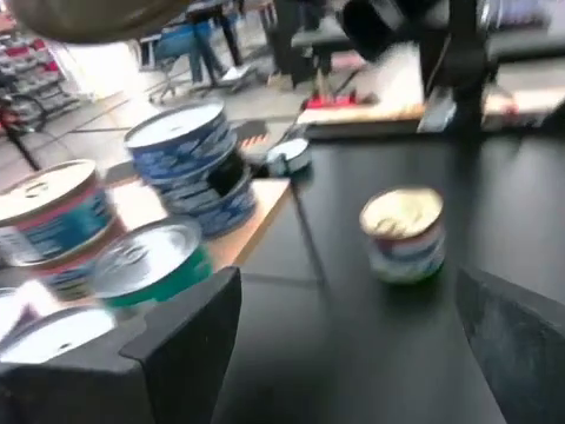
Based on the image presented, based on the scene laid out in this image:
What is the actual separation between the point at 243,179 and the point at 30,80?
6.522 metres

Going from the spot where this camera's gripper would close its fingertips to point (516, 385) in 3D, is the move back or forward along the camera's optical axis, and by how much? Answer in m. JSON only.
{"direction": "back", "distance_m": 0.032}

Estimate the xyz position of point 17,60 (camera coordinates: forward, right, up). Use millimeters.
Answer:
(5421, -3550, 2033)

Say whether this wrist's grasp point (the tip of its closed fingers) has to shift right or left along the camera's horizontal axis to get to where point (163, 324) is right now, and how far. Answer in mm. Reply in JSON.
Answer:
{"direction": "left", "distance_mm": 41}

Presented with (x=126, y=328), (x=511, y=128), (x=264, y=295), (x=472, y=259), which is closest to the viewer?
(x=126, y=328)

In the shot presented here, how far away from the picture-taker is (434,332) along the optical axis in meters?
0.361

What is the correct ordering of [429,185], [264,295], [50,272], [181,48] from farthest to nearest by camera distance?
1. [181,48]
2. [429,185]
3. [264,295]
4. [50,272]

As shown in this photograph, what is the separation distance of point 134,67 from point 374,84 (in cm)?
426.7

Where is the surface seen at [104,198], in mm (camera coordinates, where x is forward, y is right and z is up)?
(316, -141, 11)

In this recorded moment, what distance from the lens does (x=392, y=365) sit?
347 millimetres

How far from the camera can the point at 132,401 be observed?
0.186 ft

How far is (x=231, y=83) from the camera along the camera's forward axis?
4.578 meters

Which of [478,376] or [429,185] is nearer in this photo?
[478,376]

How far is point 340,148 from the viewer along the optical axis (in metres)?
0.748

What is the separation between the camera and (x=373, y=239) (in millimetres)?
413

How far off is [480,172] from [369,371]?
366 mm

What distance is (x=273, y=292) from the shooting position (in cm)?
47.6

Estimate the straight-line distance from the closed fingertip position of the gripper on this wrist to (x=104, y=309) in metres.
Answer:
0.194

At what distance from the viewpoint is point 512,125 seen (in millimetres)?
617

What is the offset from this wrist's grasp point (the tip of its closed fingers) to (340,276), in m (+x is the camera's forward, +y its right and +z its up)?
(0.356, 0.053, -0.059)

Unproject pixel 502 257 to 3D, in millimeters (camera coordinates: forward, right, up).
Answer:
(413, 251, -52)

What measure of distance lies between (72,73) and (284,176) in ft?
20.363

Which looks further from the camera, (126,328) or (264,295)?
(264,295)

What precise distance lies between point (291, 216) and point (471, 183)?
10.87 inches

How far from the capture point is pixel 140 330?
69 millimetres

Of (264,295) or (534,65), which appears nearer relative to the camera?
(264,295)

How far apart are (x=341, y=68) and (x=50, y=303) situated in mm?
3943
